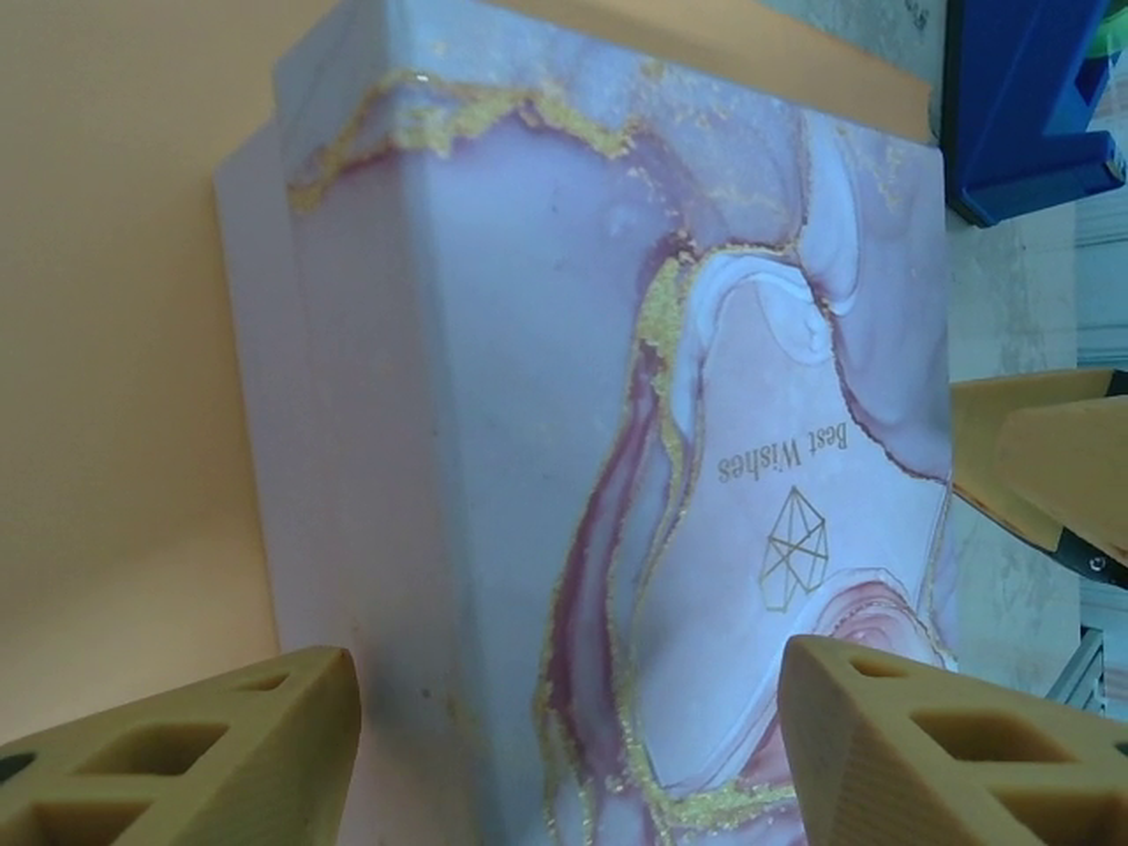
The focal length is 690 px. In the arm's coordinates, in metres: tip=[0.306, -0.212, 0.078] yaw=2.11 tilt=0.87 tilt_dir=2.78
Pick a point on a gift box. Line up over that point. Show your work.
Gift box: at (593, 309)
Going straight down, the gripper lands at: (562, 669)
Gap right in the picture ~ -0.003 m
Gap up in the picture ~ 0.048 m
Picture right, in the arm's axes = (cos(yaw), sin(yaw)) = (cos(2.11), sin(2.11)) = (-0.513, 0.858)
Picture up, in the arm's axes = (-sin(yaw), cos(yaw)) = (-0.858, -0.513)
Move = gap right * picture right + gap up * picture up = -0.003 * (-0.513, 0.858) + 0.048 * (-0.858, -0.513) = (-0.040, -0.027) m
Target = tip + move = (0.306, -0.212) + (-0.040, -0.027) = (0.266, -0.239) m
Distance to move = sqrt((-0.040)**2 + (-0.027)**2) = 0.048 m
Lined up to begin with (within 0.02 m)? 0.048 >= 0.02, so no
